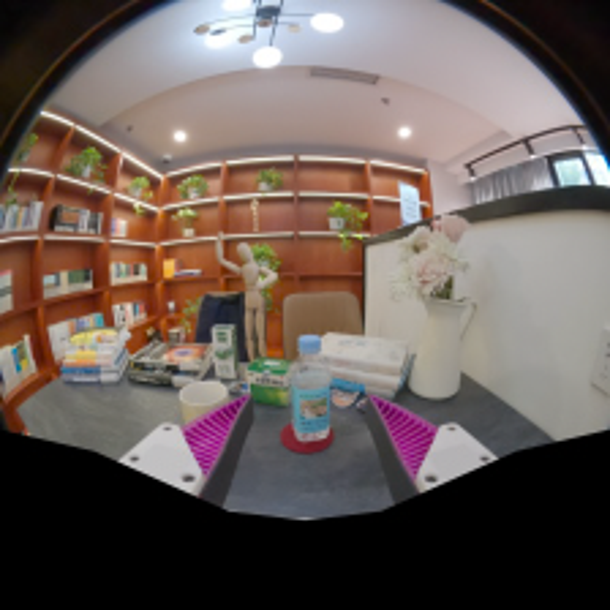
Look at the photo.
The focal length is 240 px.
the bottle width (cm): 5
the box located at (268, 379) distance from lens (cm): 44
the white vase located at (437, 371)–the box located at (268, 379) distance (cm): 33
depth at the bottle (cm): 30
